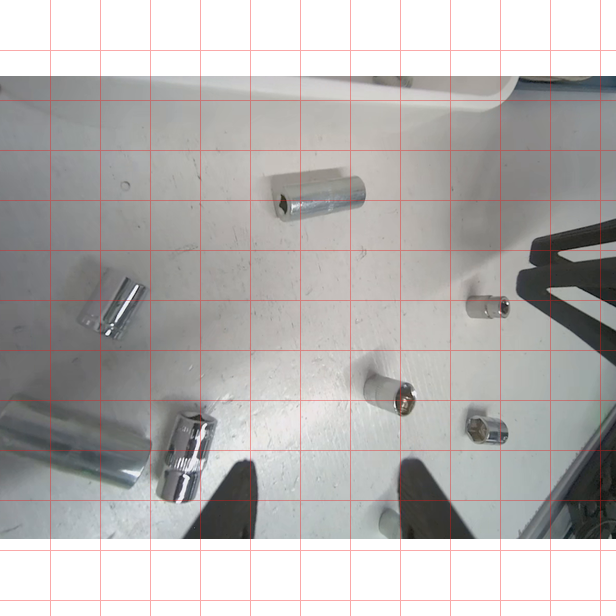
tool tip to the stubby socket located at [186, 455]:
2.5 inches
